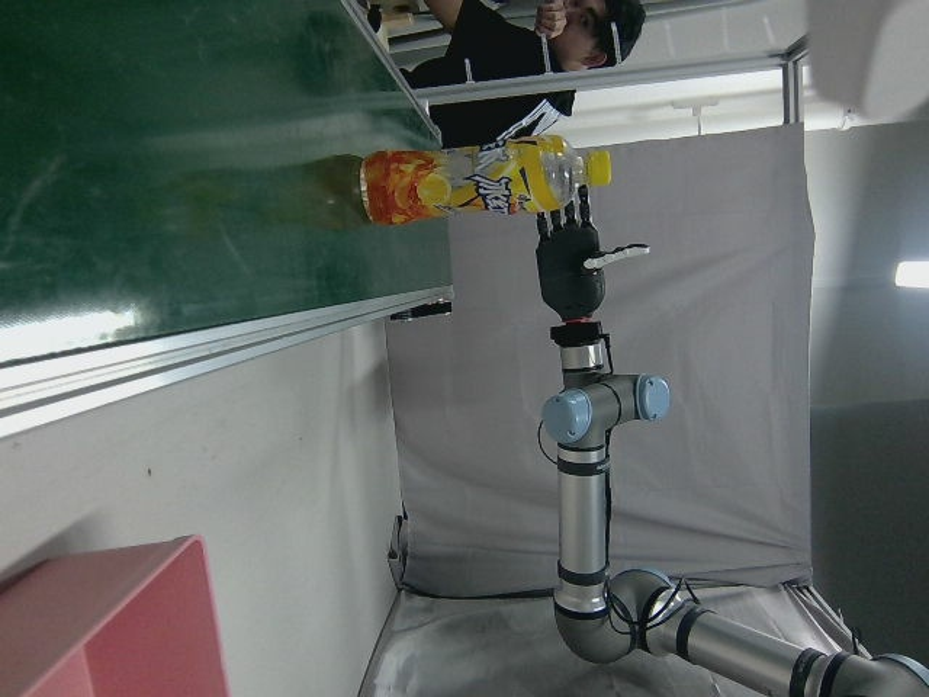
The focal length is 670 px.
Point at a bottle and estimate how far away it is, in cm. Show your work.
Position in the image: (524, 174)
Edge pixels: (482, 145), (489, 210)
Apparent span = √((489 - 482)² + (210 - 145)²) = 65 px
True span ≈ 5.7 cm
Distance = focal length × true span / apparent span = 670 × 5.7 / 65 = 58.8 cm
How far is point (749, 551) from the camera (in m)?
1.511
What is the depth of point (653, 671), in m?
1.213
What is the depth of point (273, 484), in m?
0.848
